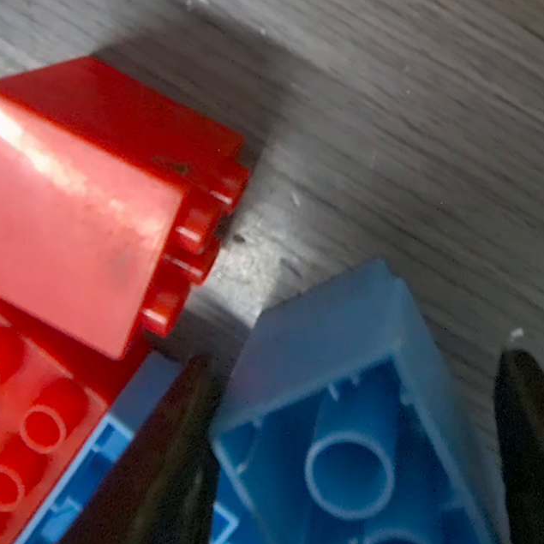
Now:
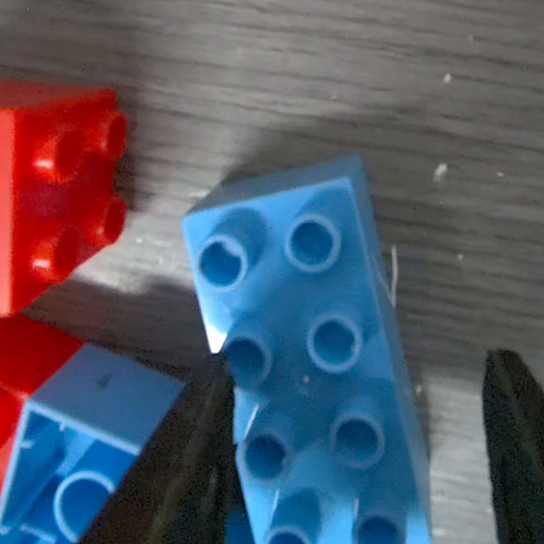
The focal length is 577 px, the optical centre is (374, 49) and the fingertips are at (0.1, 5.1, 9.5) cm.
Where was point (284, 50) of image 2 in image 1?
[418, 171]
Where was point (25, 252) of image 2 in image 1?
[146, 305]
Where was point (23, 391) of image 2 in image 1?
[94, 391]
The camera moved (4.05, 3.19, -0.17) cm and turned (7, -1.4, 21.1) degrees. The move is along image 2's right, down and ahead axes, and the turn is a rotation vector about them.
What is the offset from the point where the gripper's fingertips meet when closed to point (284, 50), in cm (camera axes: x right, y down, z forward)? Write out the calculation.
In image 1: (418, 171)
Lens distortion: small
Without the rotation = (418, 171) rotated by (-7, 1.4, -21.1) degrees = (489, 218)
Shift in x = 489 - 284 = 205 px
Pixels from centre = 489 - 374 = 115 px
Depth = (focal length * move right - pixels from centre * move ahead) / shift = (577 * 4.05 - 115 * (-0.17)) / 205 = (2336.85 - (-19.55)) / 205 = 2356.4 / 205 = 11.5 cm
Right of the camera = (x - centre x) * depth / focal length = (284 - 374) * 11.5 / 577 = -1.8 cm
Down from the camera = (y - centre y) * depth / focal length = (50 - 49) * 11.5 / 577 = 0.0 cm
Offset = (right, down, depth) - fingertips = (-1.8, 0.0, 11.5) - (0.1, 5.1, 9.5) = (-1.9, -5.1, 2.0) cm
Between the fingers? no
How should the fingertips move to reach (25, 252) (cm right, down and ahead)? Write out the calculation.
In image 1: (146, 305)
Lens distortion: small
Without the rotation = (146, 305) rotated by (-7, 1.4, -21.1) degrees = (273, 460)
Shift in x = 273 - 25 = 248 px
Pixels from centre = 273 - 374 = -101 px
Depth = (focal length * move right - pixels from centre * move ahead) / shift = (577 * 4.05 - (-101) * (-0.17)) / 248 = (2336.85 - 17.17) / 248 = 2319.68 / 248 = 9.4 cm
Right of the camera ≈ -5.6 cm
Down from the camera ≈ 3.1 cm
Offset = (right, down, depth) - fingertips = (-5.6, 3.1, 9.4) - (0.1, 5.1, 9.5) = (-5.7, -2.0, -0.1) cm
Between the fingers? no
